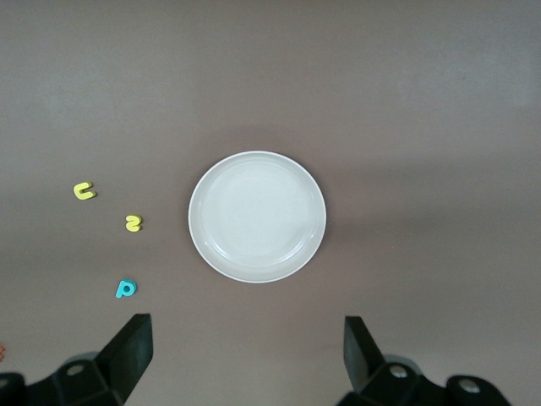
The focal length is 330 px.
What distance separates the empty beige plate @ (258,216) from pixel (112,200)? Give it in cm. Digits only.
21.6
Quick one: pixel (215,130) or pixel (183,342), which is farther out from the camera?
pixel (183,342)
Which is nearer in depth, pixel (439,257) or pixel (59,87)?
pixel (59,87)
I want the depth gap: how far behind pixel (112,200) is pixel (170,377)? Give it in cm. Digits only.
7.9
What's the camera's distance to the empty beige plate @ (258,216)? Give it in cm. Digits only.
49.1
